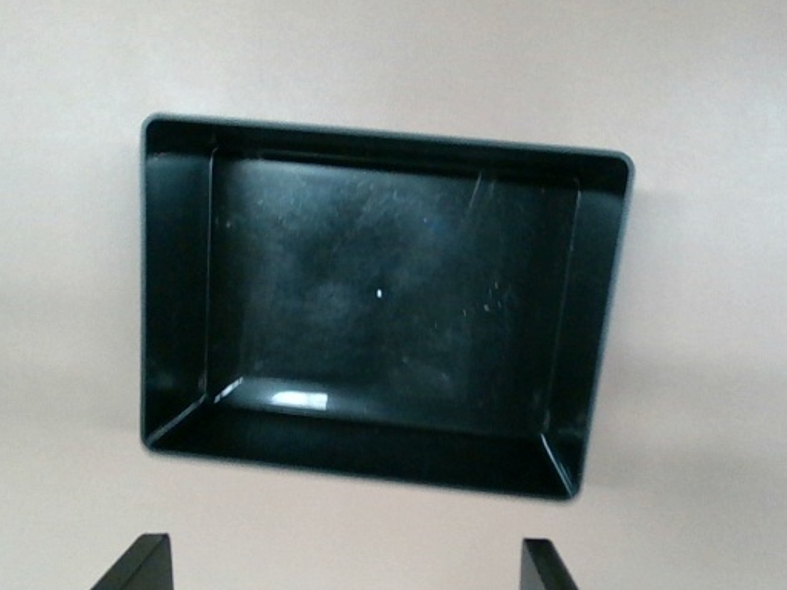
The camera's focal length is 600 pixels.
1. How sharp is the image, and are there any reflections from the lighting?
The image is a little soft and grainy, with a bright reflection near the lower left of the shiny interior.
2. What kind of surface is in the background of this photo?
A plain, pale beige-pink surface
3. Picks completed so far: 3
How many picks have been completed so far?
3 picks
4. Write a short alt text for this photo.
An empty black rectangular tray seen from above on a pale surface, with two dark gripper fingertips at the bottom edge.
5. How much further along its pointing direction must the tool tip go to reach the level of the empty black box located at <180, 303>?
roughly 32.1 cm
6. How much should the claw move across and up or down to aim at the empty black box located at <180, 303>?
15.5 cm to the left, 5.0 cm up
